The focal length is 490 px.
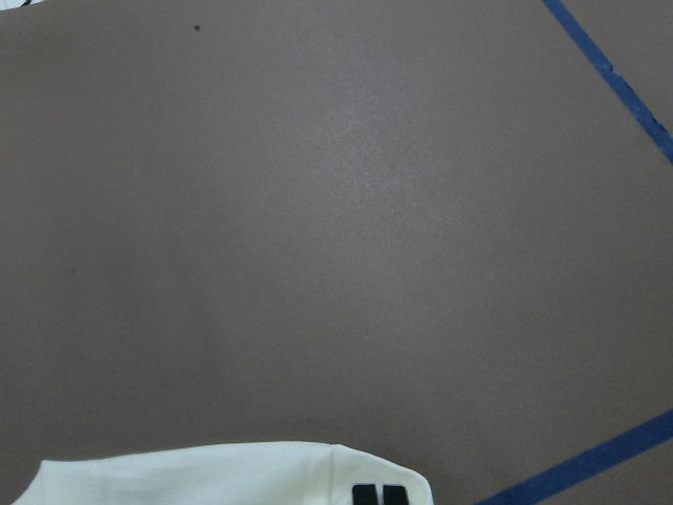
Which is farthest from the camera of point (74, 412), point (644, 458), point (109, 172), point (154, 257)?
point (109, 172)

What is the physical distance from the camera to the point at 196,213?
274 millimetres

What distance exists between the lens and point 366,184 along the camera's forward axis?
0.893 feet

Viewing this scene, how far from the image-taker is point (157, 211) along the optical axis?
0.276 meters

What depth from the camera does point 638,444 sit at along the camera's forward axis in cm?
21.3

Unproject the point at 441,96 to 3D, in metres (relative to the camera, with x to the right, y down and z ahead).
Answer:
(0.062, -0.092, 0.290)

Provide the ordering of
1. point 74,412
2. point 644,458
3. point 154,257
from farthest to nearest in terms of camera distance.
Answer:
point 154,257, point 74,412, point 644,458

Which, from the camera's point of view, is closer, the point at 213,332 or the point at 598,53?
the point at 213,332

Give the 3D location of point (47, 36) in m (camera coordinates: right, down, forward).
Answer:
(-0.200, -0.148, 0.333)

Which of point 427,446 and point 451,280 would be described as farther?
point 451,280

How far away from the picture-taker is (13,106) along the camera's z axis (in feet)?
1.025

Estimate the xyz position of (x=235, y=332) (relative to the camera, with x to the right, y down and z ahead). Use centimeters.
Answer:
(-5.2, 4.2, 24.7)

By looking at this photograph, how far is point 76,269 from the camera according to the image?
0.876 ft

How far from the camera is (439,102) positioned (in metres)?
0.288

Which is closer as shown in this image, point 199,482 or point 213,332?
point 199,482

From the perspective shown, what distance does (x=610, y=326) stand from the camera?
0.233 metres

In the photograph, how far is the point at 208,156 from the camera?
11.31 inches

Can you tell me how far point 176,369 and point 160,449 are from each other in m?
0.037

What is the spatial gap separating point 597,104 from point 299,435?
244 mm

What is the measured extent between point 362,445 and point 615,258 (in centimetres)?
15.6

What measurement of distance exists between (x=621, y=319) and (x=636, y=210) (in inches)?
2.38

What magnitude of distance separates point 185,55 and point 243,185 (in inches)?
4.27

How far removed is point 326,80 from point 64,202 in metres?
0.172
